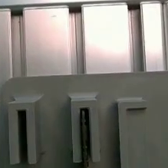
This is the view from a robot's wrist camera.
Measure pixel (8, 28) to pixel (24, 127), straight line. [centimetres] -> approx. 6.8 centimetres
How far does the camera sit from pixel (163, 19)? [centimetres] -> approx. 20.9 centimetres
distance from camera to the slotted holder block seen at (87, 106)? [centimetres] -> approx. 17.9 centimetres
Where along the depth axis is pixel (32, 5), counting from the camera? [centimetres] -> approx. 20.2 centimetres
